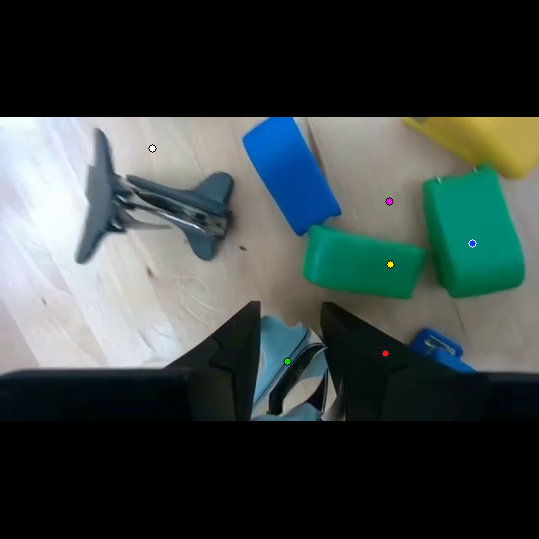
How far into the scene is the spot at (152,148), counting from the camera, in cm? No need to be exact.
The camera is 11 centimeters from the spot at (152,148).
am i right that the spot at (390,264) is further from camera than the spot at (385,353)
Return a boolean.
true
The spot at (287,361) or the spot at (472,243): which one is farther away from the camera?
The spot at (287,361) is the farther one.
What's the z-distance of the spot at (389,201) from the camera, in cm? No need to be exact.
Depth: 10 centimeters.
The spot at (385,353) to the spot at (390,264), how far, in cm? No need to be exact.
Around 3 centimeters, point to point.
